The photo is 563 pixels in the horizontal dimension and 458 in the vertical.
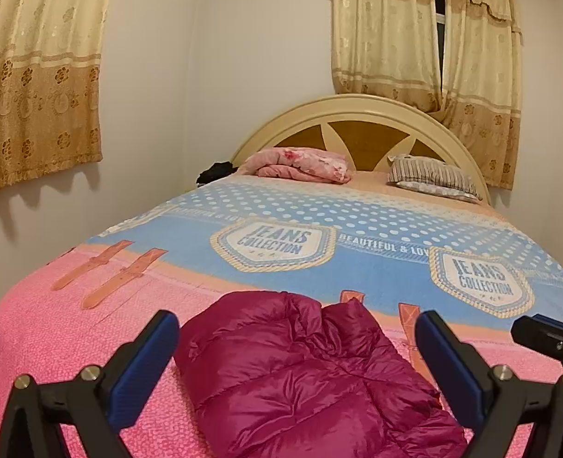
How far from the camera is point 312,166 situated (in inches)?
56.01

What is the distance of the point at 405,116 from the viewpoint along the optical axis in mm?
1677

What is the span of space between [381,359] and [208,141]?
2.108 metres

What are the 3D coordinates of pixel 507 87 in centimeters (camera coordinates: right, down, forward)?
(160.6, -102.4, 135.6)

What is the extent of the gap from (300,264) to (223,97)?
5.924 feet

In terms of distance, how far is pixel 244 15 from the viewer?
1727 mm

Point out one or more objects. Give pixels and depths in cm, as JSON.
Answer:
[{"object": "magenta puffer jacket", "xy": [312, 397], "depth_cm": 23.9}, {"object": "headboard", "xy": [358, 113], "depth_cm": 175.2}, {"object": "folded pink blanket", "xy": [302, 165], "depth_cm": 143.1}, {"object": "striped pillow", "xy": [432, 178], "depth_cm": 150.9}, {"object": "bed cover", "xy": [71, 354], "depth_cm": 29.0}]

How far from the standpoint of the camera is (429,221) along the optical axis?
3.156 ft

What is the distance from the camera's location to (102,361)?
29.6 centimetres

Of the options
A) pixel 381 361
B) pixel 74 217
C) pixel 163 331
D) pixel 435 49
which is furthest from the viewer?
pixel 435 49

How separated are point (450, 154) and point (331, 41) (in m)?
1.158

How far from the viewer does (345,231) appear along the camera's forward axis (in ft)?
2.645

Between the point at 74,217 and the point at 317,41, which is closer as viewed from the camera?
the point at 74,217

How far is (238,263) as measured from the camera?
0.594 m

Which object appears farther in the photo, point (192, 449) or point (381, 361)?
point (381, 361)

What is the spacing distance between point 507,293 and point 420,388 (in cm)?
46.7

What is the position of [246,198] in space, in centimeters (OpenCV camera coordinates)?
(-13.0, -11.2, 105.7)

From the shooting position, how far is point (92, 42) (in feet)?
3.163
